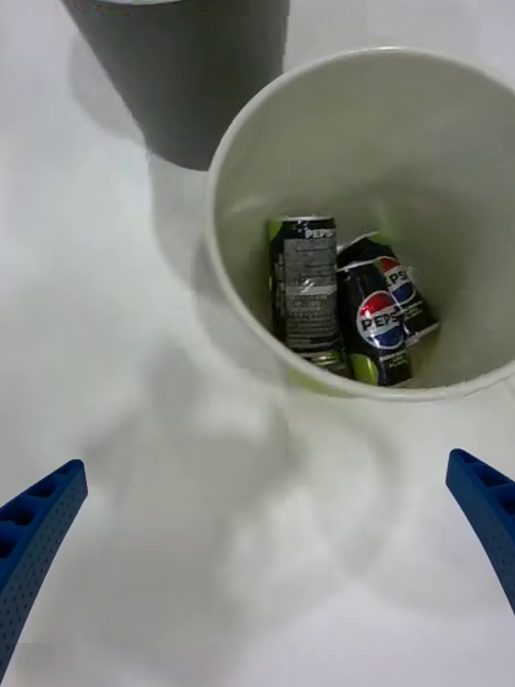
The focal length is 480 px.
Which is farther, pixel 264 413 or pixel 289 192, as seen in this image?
pixel 264 413

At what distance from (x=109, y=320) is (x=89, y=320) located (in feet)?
0.07

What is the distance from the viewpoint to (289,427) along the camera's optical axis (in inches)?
17.87

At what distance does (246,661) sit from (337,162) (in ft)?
1.38

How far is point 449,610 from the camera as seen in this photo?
0.41 meters

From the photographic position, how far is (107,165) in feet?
1.73

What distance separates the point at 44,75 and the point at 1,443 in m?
0.42

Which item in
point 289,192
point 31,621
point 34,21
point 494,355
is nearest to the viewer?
point 494,355

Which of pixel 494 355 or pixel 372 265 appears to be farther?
pixel 372 265

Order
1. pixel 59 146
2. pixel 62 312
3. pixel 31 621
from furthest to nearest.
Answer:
pixel 59 146
pixel 62 312
pixel 31 621

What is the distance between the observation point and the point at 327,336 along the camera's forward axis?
1.281ft

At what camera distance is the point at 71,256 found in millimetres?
503

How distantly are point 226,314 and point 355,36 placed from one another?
36.6cm

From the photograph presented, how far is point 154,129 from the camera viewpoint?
0.46m

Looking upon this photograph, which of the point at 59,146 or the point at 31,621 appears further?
the point at 59,146

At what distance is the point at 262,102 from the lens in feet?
0.90

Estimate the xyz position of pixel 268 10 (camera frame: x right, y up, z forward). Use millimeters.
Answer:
(8, 240, 338)

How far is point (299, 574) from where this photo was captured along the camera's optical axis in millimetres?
424

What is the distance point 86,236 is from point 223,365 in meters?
0.20

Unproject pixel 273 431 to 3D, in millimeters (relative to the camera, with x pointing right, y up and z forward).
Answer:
(15, -82, 454)

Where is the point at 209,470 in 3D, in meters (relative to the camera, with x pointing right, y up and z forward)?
(-0.044, -0.117, 0.448)

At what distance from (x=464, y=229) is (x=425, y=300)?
7.7cm

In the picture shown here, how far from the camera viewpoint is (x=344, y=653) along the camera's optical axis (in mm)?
408
